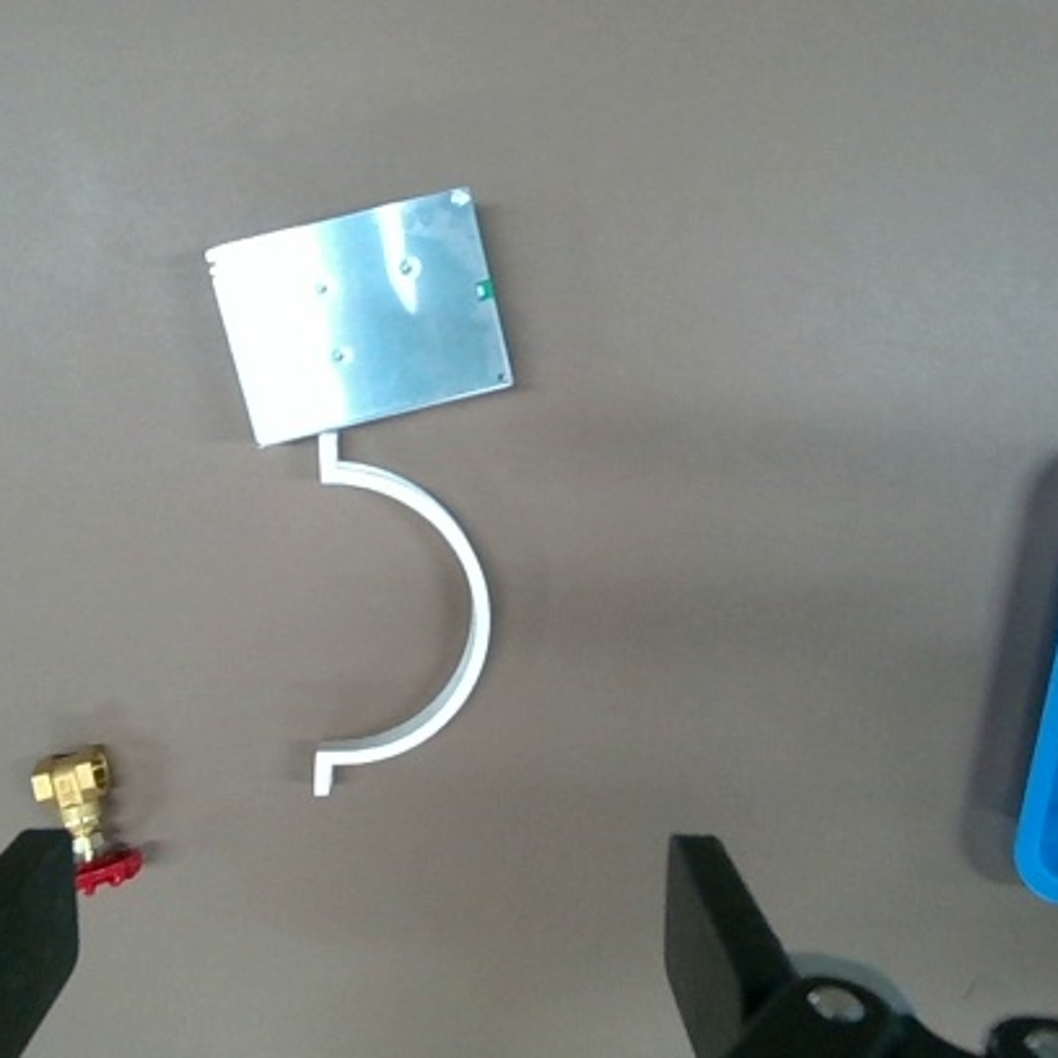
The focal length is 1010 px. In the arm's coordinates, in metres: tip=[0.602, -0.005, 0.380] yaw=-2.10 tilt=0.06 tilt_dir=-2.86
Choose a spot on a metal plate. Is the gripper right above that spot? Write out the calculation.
Metal plate: at (359, 317)
Spot straight below the gripper: (383, 532)
Error right in the image ≈ -0.008 m
Error up in the image ≈ 0.112 m
Image right, in the arm's axes = (cos(yaw), sin(yaw)) = (cos(-2.10), sin(-2.10)) = (-0.505, -0.863)
Image up, in the arm's axes = (-sin(yaw), cos(yaw)) = (0.863, -0.505)
Move = error right * image right + error up * image up = -0.008 * (-0.505, -0.863) + 0.112 * (0.863, -0.505) = (0.101, -0.050) m
Goal = tip + move = (0.602, -0.005) + (0.101, -0.050) = (0.703, -0.055) m
Length of the move = sqrt(0.101^2 + (-0.050)^2) = 0.113 m
Lined up (within 0.02 m)? 0.113 >= 0.02, so no
